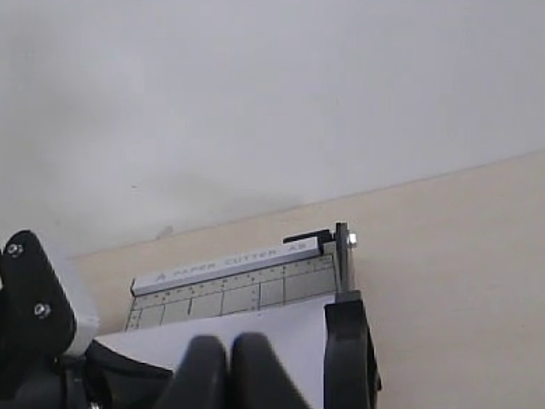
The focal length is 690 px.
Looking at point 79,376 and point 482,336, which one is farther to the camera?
point 482,336

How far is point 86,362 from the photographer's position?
0.350 m

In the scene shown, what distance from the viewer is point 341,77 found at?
2.138 ft

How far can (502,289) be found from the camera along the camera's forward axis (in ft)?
1.733

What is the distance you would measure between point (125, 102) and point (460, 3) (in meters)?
0.322

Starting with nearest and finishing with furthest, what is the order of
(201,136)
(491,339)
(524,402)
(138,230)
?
1. (524,402)
2. (491,339)
3. (201,136)
4. (138,230)

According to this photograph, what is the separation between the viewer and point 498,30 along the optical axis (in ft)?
2.054

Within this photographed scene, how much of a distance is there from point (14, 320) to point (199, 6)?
37.9cm

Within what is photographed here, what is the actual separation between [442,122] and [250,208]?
0.210 meters

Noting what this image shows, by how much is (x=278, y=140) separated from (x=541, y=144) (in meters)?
0.252

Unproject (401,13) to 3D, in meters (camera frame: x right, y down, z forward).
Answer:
(0.114, -0.169, 0.620)

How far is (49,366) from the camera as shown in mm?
334

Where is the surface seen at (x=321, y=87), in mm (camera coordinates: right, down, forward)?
(46, -111, 657)

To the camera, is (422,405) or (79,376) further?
(422,405)

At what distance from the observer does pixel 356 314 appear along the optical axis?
34.1cm

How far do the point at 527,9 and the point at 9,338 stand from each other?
0.509 m

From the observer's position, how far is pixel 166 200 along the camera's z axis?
2.389 feet

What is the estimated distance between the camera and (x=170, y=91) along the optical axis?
26.13 inches

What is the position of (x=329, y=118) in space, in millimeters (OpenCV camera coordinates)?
(56, -84, 674)

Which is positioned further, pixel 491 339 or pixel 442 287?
pixel 442 287

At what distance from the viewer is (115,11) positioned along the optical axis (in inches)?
24.61

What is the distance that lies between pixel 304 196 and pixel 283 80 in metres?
0.129

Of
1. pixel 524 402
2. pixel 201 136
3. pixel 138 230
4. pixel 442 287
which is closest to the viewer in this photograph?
pixel 524 402
